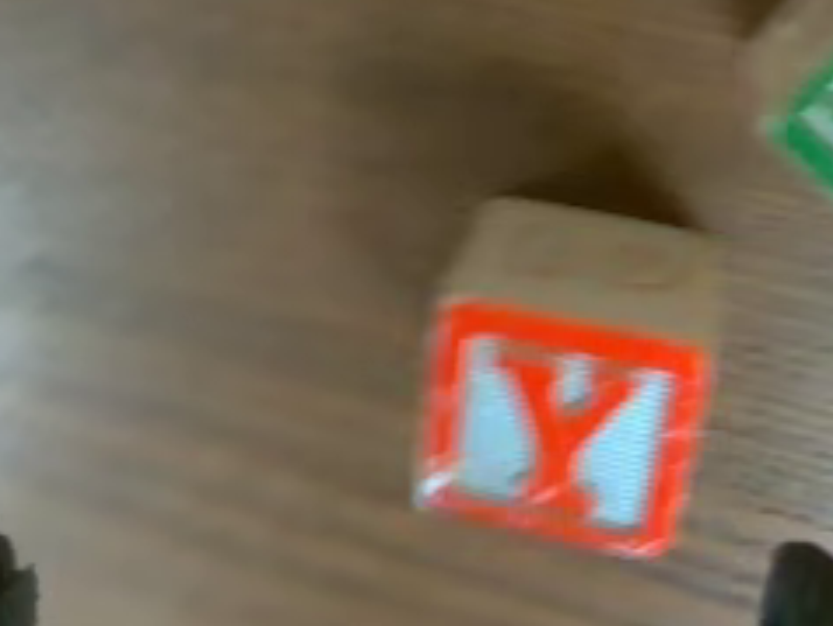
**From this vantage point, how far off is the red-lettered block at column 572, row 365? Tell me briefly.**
126 mm, roughly.

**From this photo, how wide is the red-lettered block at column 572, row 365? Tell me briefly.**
Probably around 31 mm.

